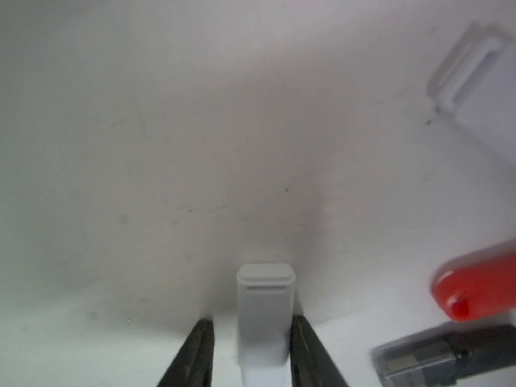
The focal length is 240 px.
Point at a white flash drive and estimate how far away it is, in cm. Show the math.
Pixel: (265, 280)
Edges: (238, 326), (290, 326)
Apparent size = 290 - 238 = 52 px
Real size ≈ 1.8 cm
Depth = focal length · real size / apparent size = 240 · 1.8 / 52 = 8.3 cm
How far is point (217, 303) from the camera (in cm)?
8.5
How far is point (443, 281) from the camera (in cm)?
7.9
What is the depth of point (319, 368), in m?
0.07
